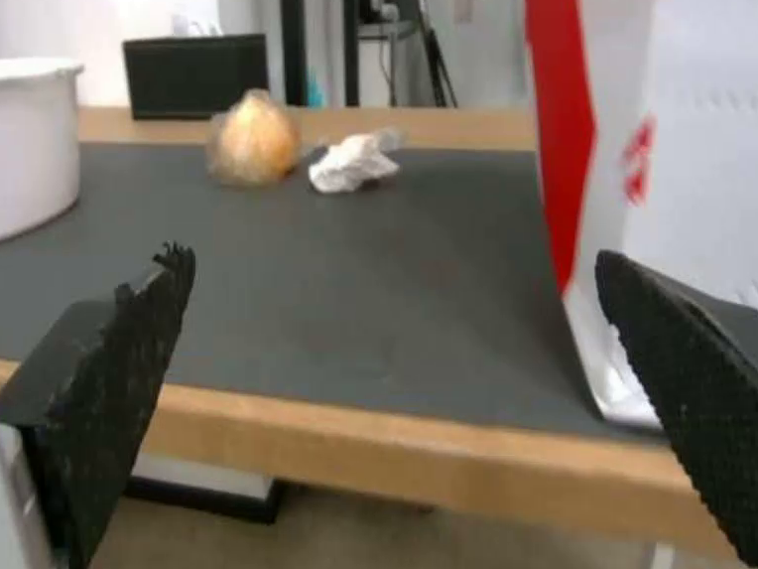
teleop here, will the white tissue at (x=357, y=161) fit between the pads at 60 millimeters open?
Yep
